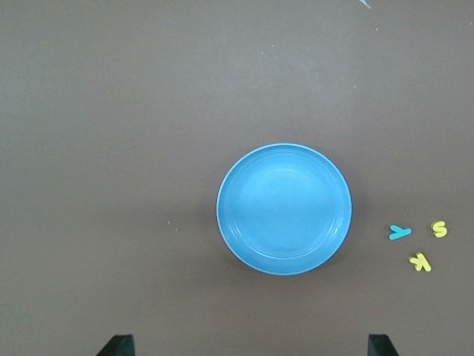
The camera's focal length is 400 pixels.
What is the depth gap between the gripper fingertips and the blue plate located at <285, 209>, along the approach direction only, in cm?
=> Approx. 43.8 cm
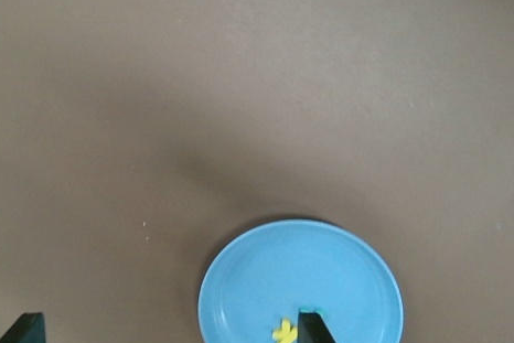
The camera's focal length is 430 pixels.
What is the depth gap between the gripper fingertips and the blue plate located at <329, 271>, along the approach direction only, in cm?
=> Approx. 25.6 cm
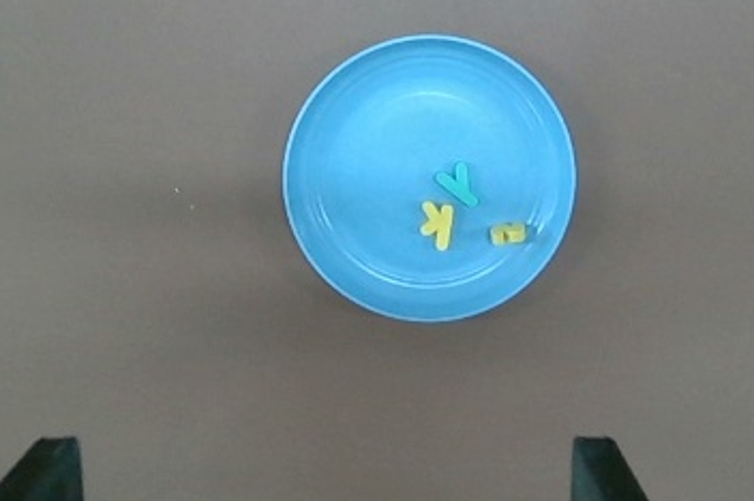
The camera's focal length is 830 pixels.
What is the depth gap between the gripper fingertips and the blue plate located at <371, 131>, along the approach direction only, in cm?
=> Approx. 41.8 cm
